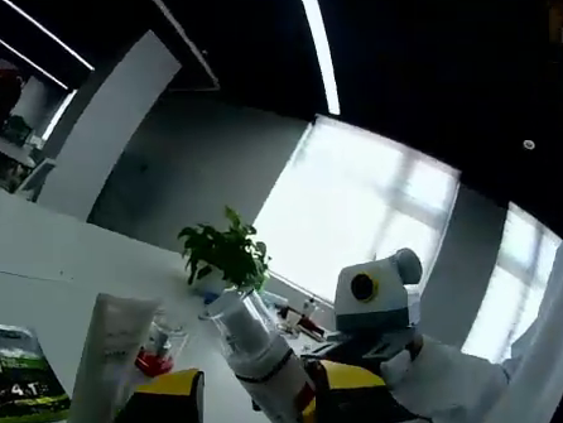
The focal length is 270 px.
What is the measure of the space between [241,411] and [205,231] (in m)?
0.765

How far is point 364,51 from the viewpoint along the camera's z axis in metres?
2.016

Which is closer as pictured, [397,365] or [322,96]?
[397,365]

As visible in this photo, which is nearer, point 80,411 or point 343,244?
point 80,411

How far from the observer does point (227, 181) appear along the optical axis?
9.714 feet

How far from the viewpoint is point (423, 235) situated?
93.40 inches

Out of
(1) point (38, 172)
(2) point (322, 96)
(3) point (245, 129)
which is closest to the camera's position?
(1) point (38, 172)

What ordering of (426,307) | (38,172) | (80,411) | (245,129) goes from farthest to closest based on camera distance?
(245,129)
(426,307)
(38,172)
(80,411)

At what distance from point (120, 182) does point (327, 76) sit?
304.4 cm

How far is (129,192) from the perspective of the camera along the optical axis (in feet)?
10.609

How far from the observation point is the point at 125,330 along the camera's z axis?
146 millimetres

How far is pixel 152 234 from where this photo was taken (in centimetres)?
294.3

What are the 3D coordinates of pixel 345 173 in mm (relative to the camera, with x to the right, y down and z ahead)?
(673, -407, 2764)

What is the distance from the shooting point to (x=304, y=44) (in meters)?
2.314

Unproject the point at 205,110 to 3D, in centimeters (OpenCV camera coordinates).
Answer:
(-102.9, -143.2, 344.6)

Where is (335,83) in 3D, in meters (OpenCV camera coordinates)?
(0.504, -1.177, 2.233)

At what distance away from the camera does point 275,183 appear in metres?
2.833

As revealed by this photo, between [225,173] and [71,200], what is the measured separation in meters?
1.838

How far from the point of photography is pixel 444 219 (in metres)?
2.365

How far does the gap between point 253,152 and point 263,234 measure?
38.31 inches

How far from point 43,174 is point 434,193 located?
11.363 feet

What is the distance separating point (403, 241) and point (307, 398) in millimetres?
2572
